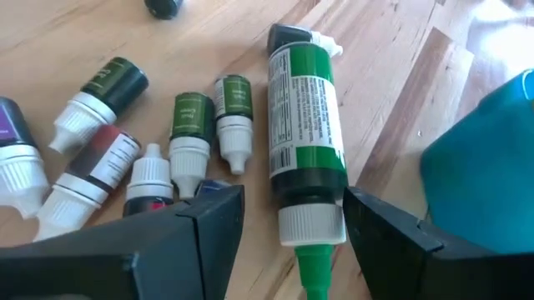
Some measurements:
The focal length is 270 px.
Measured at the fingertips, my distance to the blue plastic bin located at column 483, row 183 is 8 centimeters.
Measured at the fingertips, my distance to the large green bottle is 2 centimeters.
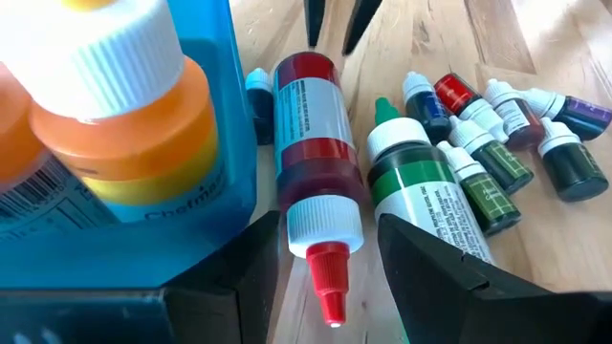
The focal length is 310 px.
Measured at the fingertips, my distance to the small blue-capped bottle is 9 centimeters.
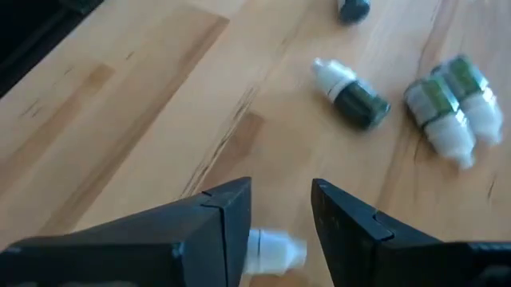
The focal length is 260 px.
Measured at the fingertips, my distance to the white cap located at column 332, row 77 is 7 centimeters.
